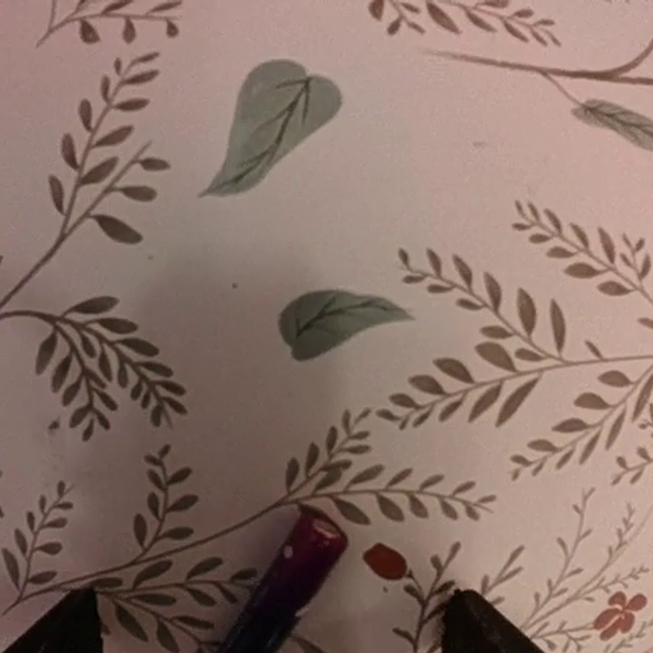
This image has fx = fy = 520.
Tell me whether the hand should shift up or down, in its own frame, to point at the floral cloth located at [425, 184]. up
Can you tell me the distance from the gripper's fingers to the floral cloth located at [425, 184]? 0.089 meters
